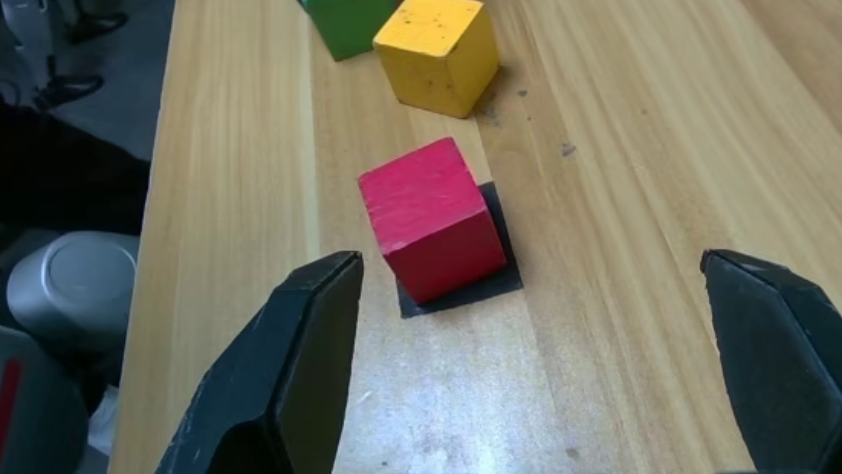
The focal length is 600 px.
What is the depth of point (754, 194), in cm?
23.6
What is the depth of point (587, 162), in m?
0.262
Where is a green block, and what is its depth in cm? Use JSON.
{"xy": [347, 0], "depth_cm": 31.0}
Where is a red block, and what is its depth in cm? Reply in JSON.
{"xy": [439, 242], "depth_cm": 21.8}
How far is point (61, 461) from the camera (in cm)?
40.7
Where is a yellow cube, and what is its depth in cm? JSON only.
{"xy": [436, 46], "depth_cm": 26.5}
